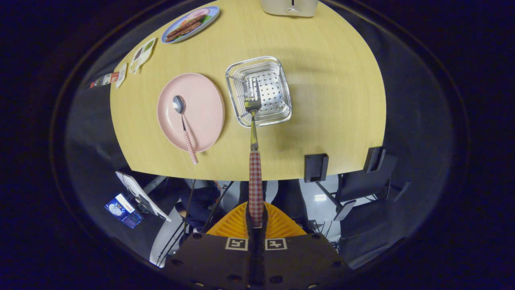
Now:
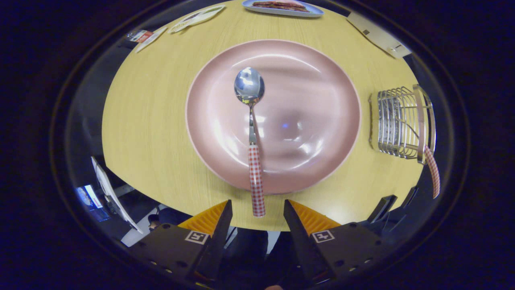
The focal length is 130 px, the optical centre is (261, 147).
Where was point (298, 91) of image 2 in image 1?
[196, 99]
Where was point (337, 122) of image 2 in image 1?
[217, 108]
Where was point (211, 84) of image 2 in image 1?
[166, 109]
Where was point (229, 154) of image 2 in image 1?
[182, 136]
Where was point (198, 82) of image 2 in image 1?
[160, 111]
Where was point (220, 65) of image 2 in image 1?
[165, 99]
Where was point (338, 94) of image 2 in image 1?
[214, 92]
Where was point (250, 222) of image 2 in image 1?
[206, 171]
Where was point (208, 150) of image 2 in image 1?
[174, 137]
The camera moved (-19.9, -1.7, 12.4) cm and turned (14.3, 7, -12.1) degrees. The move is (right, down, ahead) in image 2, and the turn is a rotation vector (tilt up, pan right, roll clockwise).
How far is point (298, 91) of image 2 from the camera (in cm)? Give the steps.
Same point in image 1: (196, 99)
Lens distortion: too large to triangulate
Depth by eye ≈ 13.6 cm
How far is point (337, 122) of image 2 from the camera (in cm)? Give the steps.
Same point in image 1: (217, 108)
Lens distortion: too large to triangulate
Depth by eye ≈ 13.4 cm
